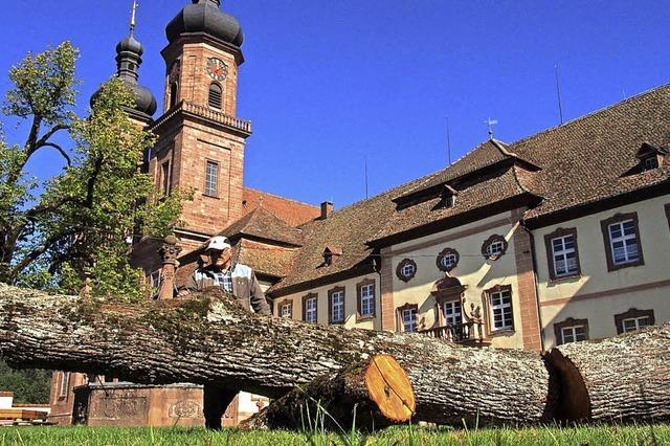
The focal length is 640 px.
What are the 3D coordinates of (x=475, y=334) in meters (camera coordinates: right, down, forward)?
(4.83, 3.82, 21.88)

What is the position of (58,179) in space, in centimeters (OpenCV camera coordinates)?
(-975, -153, 2245)

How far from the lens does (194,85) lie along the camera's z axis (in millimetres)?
41594

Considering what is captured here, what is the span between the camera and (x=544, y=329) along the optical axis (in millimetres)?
20359

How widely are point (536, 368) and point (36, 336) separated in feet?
17.1

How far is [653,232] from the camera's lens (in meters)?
18.6

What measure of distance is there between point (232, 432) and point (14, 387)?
84.5 meters

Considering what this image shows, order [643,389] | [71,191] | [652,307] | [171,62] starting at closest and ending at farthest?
[643,389] → [652,307] → [71,191] → [171,62]

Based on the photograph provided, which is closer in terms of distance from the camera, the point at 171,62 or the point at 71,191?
the point at 71,191

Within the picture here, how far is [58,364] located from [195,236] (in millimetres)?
32546

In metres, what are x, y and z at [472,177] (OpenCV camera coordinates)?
(5.27, -1.74, 24.41)

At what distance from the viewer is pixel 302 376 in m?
6.64

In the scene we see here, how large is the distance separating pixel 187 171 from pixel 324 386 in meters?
35.2

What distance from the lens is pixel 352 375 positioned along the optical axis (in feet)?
17.9

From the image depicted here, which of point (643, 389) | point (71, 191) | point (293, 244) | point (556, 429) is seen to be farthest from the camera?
point (293, 244)

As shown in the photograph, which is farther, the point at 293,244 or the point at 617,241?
the point at 293,244

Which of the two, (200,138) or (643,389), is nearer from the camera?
(643,389)

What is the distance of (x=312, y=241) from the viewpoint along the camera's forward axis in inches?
1367

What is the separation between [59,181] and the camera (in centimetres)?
2225

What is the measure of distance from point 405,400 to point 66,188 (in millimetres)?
19054

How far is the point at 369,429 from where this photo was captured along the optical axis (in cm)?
525

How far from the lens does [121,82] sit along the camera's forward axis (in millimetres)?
23656

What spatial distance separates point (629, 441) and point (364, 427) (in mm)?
2182
